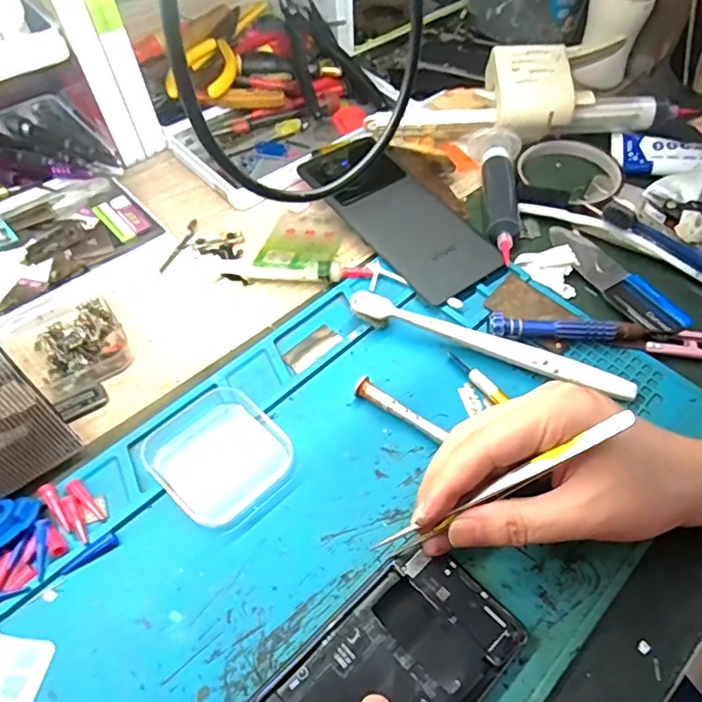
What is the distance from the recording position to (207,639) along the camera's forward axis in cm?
25.0

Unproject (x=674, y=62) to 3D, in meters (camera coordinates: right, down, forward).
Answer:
(0.315, -0.277, 0.527)

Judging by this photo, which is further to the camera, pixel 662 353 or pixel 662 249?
pixel 662 249

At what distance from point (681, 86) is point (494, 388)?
41.5 cm

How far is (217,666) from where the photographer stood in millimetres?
243

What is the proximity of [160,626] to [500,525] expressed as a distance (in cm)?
16.7

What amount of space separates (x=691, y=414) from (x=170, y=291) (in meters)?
0.346

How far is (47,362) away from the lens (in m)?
0.351

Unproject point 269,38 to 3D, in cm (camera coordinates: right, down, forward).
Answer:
(-6.7, -26.8, 51.9)

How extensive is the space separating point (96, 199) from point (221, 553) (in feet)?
0.978

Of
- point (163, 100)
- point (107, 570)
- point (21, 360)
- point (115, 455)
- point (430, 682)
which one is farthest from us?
point (163, 100)

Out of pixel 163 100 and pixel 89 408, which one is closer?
pixel 89 408

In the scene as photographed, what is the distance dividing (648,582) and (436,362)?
172 mm

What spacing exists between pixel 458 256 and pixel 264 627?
267 mm

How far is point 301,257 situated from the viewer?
1.253ft

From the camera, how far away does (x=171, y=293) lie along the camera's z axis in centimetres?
38.6

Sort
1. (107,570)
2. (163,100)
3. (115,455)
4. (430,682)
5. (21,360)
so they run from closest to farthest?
(430,682)
(107,570)
(115,455)
(21,360)
(163,100)

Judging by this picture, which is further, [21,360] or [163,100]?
[163,100]

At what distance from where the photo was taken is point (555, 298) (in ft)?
1.205

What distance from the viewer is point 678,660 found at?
23.1 cm

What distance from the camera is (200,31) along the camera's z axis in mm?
513

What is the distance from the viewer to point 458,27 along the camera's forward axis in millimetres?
568

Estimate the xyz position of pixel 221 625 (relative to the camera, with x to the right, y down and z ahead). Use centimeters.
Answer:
(-6.1, 13.2, 25.4)
